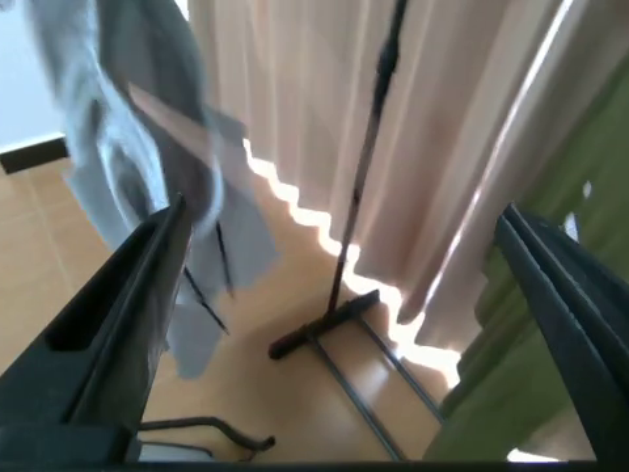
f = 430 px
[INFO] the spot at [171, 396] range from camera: 1.110 metres
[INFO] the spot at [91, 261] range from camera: 1.427 metres
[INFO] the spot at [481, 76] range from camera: 0.692 metres
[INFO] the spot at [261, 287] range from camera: 1.332 metres
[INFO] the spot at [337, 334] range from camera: 1.226 metres
